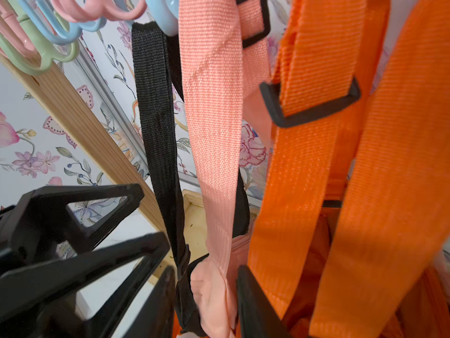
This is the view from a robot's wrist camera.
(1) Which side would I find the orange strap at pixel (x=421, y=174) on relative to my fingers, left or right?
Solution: It's right for the orange strap at pixel (x=421, y=174).
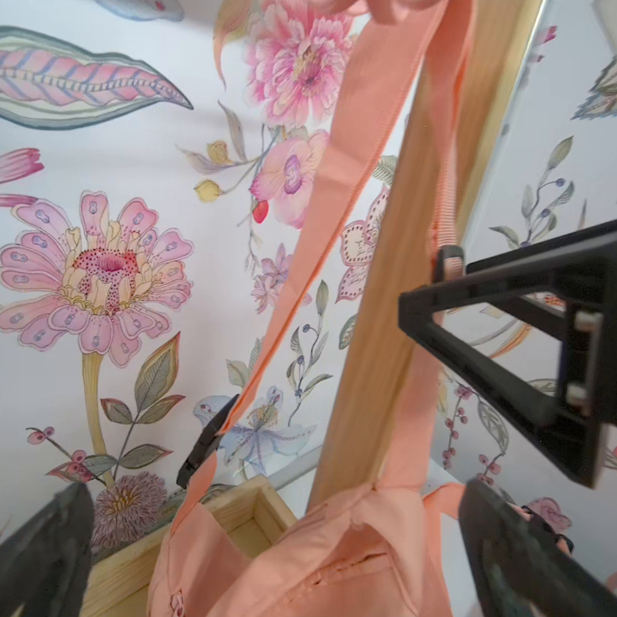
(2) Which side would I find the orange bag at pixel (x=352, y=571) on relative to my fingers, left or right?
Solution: It's right for the orange bag at pixel (x=352, y=571).
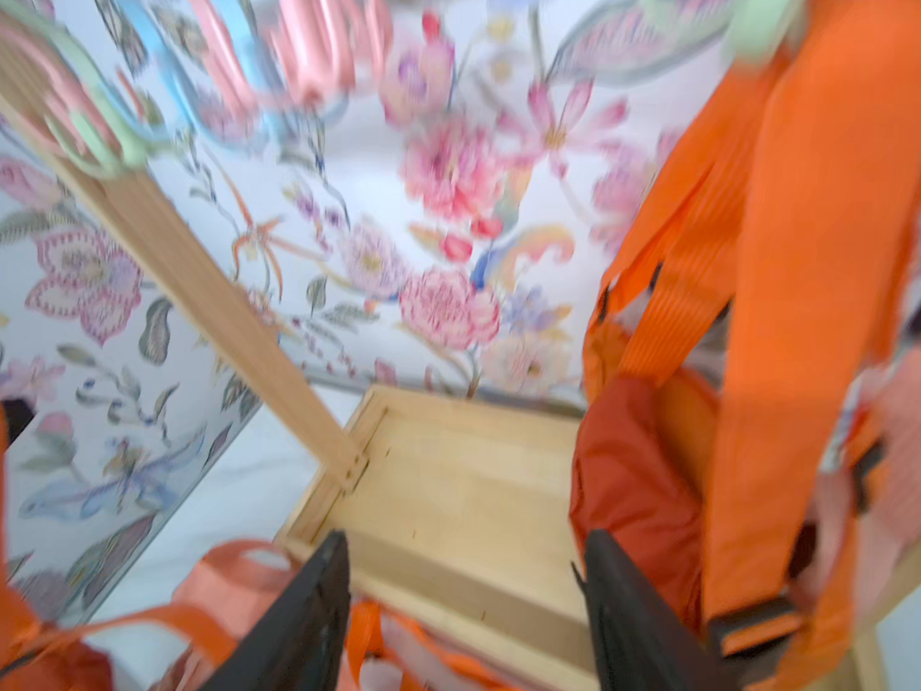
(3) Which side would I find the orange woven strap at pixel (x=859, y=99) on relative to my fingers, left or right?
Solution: It's right for the orange woven strap at pixel (x=859, y=99).
